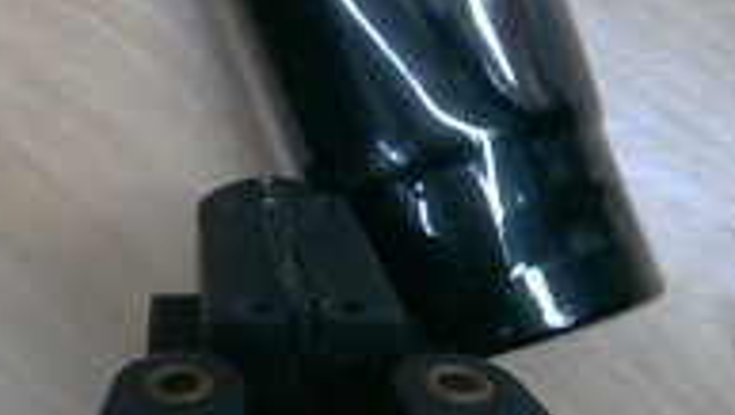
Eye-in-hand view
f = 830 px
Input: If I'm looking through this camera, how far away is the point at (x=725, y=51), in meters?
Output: Estimated at 0.142 meters.
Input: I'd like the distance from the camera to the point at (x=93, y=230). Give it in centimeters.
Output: Roughly 13.0 centimeters.
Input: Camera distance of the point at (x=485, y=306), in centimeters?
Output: I'd estimate 9.4 centimeters.
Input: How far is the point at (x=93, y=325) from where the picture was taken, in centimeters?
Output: Its depth is about 13.0 centimeters.
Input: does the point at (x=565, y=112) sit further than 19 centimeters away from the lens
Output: no
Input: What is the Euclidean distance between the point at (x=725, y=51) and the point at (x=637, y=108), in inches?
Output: Estimated: 0.6 inches.
